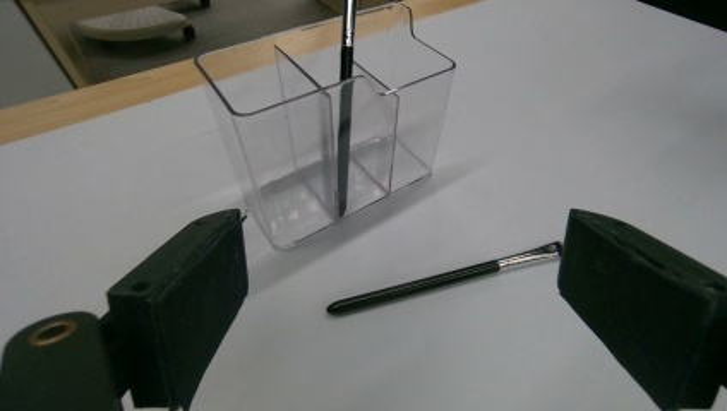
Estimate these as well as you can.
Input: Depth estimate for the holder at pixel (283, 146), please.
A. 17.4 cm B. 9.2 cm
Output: A
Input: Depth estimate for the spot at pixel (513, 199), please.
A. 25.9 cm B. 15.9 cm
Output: A
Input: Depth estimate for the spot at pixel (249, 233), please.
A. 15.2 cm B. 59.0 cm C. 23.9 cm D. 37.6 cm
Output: C
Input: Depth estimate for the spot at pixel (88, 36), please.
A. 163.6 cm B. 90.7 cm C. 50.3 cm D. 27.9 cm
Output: A
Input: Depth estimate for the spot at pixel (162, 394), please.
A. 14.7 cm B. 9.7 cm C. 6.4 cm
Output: C
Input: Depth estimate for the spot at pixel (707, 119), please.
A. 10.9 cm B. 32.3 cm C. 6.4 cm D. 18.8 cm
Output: B
